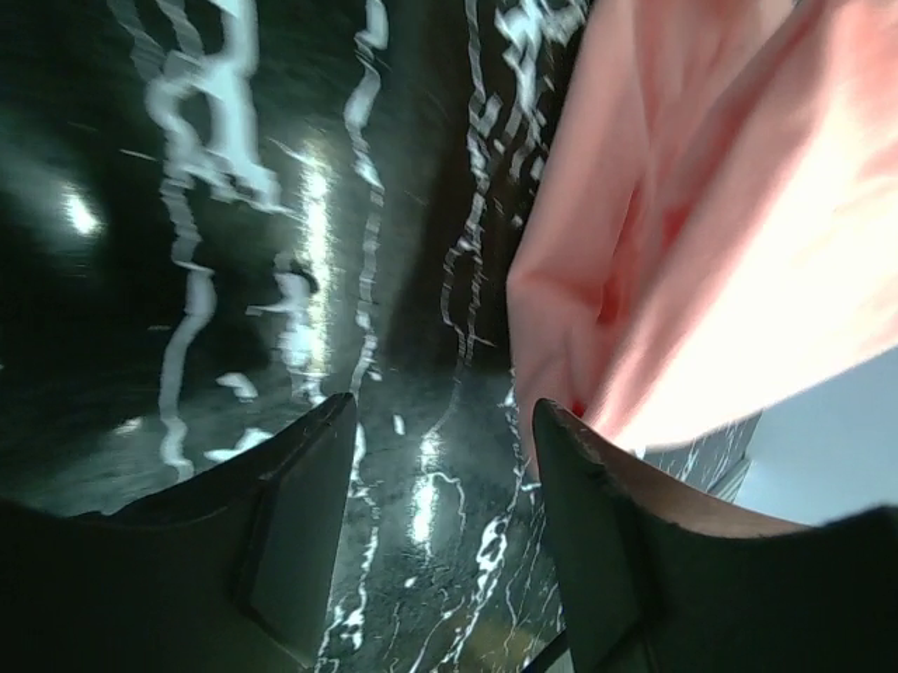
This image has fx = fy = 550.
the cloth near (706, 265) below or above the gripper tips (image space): above
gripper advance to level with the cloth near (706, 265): 1.7 inches
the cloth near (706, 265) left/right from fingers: right by 3.1 inches
